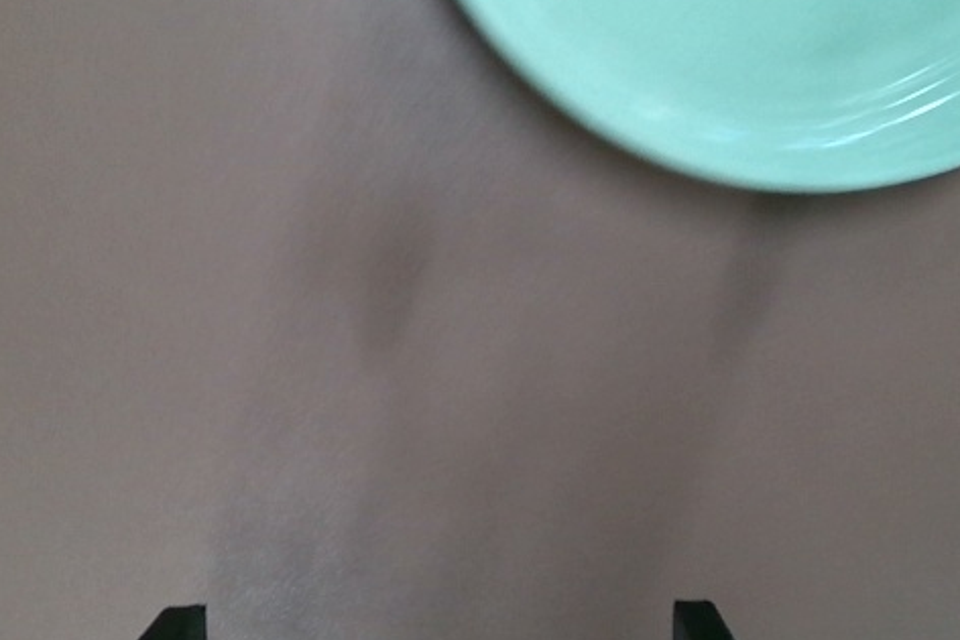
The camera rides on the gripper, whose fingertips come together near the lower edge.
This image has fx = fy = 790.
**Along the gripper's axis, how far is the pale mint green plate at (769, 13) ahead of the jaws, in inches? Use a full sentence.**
The axial distance from the jaws to the pale mint green plate at (769, 13) is 1.8 inches.

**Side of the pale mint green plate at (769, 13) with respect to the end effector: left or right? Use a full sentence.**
Aligning the TCP with the pale mint green plate at (769, 13) requires a shift to the right.

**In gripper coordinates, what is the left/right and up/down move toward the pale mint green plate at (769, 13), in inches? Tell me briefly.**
Move the gripper 3.1 inches right and 5.3 inches up.

